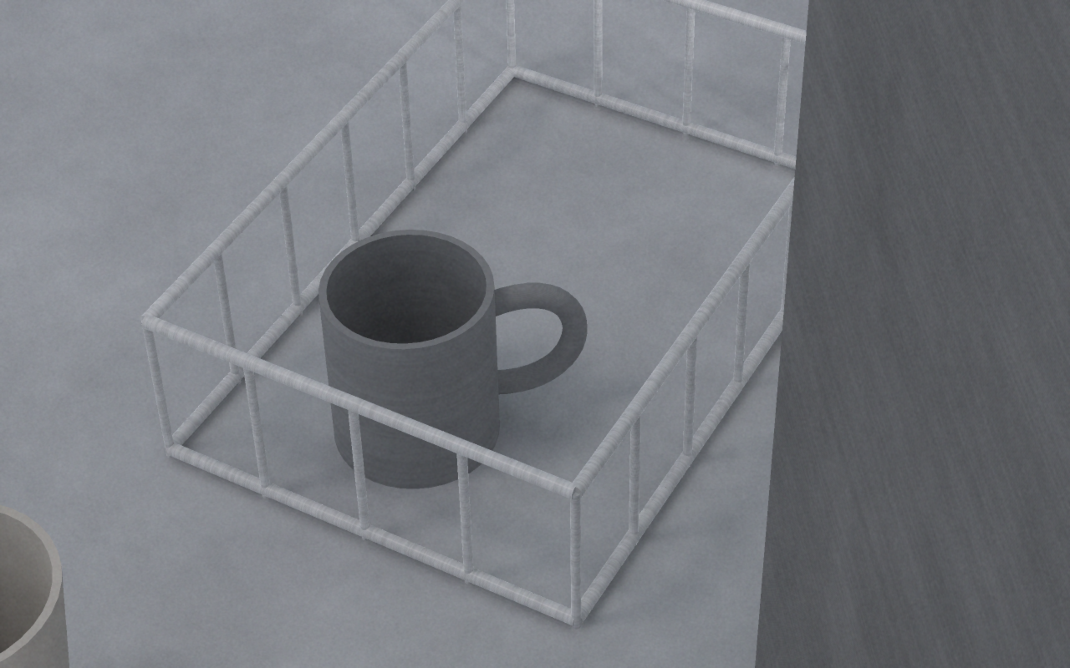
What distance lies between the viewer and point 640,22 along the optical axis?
1.12 m

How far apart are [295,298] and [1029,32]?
0.58 meters

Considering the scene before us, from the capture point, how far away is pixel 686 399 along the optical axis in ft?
2.90

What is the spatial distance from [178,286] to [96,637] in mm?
135

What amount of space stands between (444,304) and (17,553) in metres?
0.22

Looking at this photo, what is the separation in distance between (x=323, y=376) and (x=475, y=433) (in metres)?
0.09

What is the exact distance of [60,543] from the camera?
0.89m

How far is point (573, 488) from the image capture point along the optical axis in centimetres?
79.8

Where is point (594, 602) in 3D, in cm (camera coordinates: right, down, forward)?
(2.2, 10.0, 85.4)

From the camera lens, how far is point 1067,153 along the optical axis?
40.8 centimetres

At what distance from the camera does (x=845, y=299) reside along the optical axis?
1.969ft

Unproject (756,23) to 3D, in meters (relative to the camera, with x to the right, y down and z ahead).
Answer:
(0.096, -0.134, 0.992)

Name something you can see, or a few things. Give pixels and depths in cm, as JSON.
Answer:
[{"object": "mug", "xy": [437, 372], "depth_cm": 86.0}]

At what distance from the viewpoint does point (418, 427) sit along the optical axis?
821mm

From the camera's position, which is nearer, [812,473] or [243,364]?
[812,473]

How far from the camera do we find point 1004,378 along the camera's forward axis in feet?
1.51

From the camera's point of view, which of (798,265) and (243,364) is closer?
(798,265)
